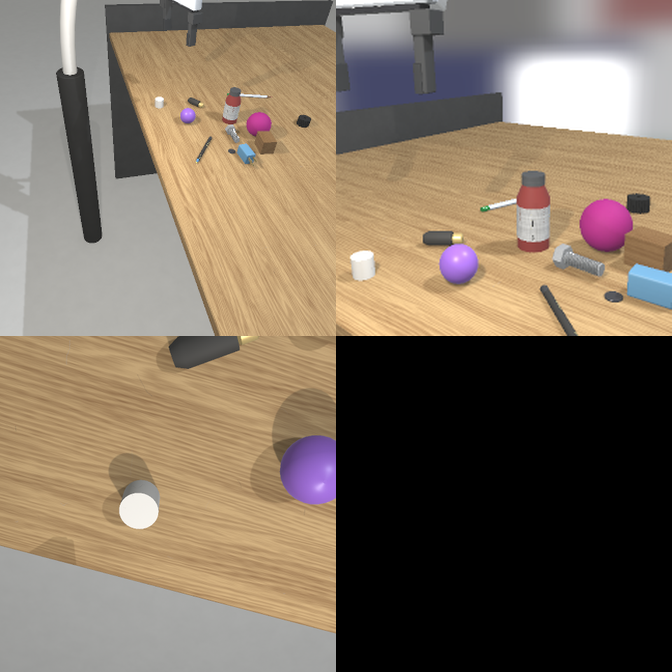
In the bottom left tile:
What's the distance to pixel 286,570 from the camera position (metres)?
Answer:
That's 0.344 metres.
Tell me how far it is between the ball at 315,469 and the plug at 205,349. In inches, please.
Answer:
Estimated: 3.8 inches.
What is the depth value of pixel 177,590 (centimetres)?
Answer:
35.3 centimetres from the camera.
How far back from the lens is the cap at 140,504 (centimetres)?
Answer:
Around 29.9 centimetres.
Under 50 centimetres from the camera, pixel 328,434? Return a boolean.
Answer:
True
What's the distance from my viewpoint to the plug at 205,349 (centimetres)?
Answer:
The depth is 26.7 centimetres.
